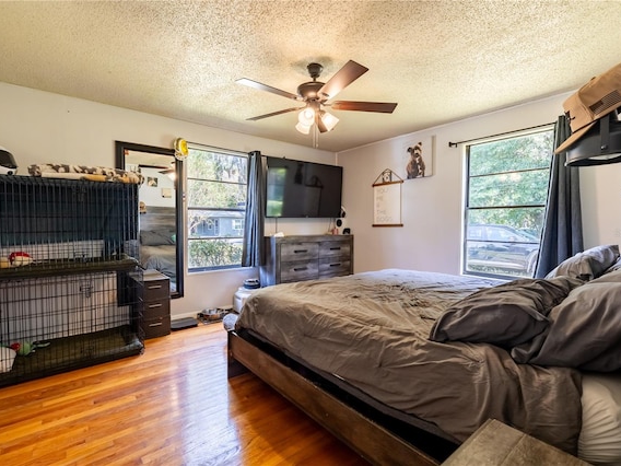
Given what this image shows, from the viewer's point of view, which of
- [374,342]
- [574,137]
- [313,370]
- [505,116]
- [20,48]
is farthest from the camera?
[505,116]

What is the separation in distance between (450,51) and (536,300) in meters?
1.91

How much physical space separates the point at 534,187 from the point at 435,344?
292 centimetres

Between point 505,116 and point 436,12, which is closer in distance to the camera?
point 436,12

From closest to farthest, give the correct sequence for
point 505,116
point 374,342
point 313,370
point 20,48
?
point 374,342 < point 313,370 < point 20,48 < point 505,116

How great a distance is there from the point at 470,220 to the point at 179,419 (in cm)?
365

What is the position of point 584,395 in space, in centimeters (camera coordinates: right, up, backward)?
(92, -54, -104)

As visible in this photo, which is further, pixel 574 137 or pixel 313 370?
pixel 313 370

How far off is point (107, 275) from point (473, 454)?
11.7 feet

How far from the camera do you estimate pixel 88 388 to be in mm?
2260

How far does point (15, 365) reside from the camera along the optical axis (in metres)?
2.44

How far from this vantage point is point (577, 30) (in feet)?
6.68

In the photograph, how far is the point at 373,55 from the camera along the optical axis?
2.31 m

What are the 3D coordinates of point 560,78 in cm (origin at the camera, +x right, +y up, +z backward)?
(217, 134, -269)

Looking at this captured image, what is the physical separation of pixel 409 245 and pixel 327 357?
304 cm

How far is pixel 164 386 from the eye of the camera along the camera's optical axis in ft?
7.59

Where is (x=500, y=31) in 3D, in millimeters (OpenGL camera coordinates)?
(1257, 1339, -2048)

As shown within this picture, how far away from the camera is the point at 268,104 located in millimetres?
3259

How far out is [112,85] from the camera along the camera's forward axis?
2810mm

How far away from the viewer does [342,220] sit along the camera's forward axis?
536 centimetres

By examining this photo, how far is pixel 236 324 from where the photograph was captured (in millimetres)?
2385

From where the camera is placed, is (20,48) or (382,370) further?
(20,48)

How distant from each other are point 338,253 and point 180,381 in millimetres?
3084
